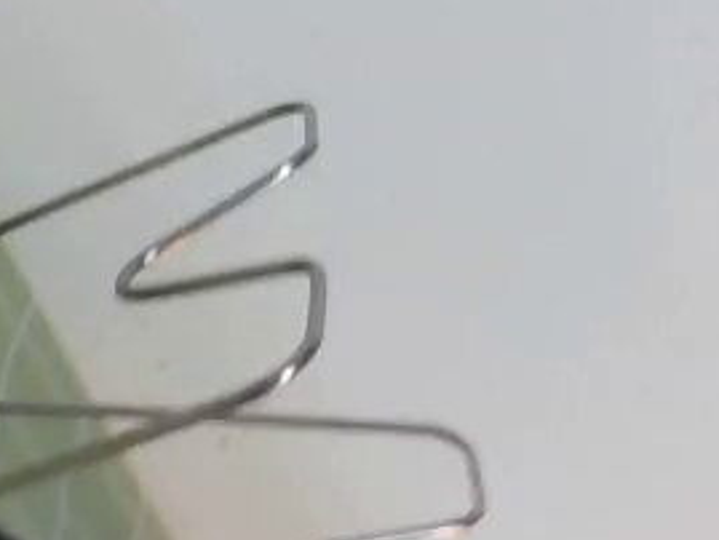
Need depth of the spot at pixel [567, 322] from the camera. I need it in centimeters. around 58.4 centimeters
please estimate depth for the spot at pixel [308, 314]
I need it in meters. around 0.592 meters
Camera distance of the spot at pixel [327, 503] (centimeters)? around 61.6 centimeters
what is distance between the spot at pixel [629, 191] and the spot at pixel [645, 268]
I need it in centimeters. around 3.0 centimeters
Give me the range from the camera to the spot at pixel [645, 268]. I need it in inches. around 22.6 inches
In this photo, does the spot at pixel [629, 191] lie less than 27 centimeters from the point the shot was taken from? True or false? false
